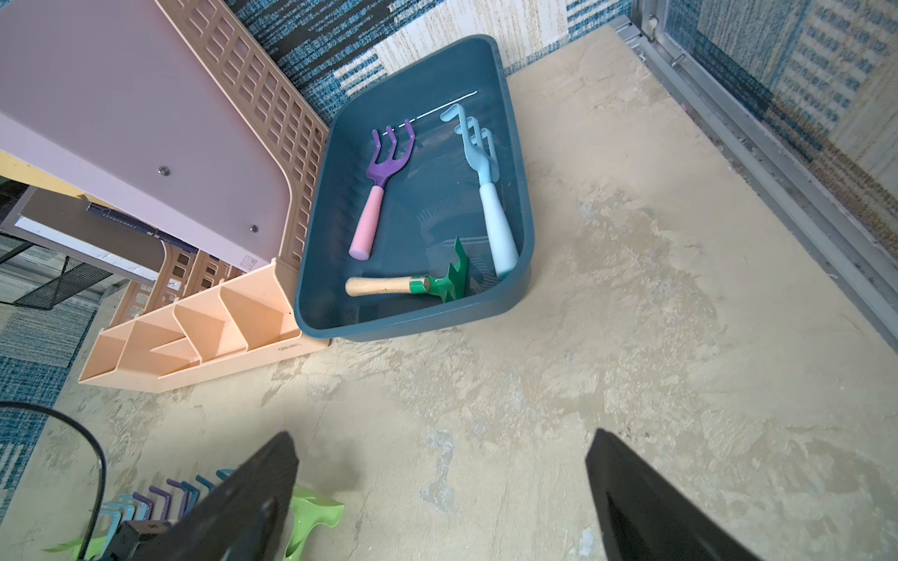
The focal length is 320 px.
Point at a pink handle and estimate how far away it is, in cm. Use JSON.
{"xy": [377, 194], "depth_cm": 43.4}
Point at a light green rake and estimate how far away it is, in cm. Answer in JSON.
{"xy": [311, 514], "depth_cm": 26.0}
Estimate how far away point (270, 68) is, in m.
0.405
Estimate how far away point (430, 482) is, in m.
0.272
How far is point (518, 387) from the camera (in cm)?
27.5
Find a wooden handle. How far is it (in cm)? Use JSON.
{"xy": [403, 285], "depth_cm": 34.5}
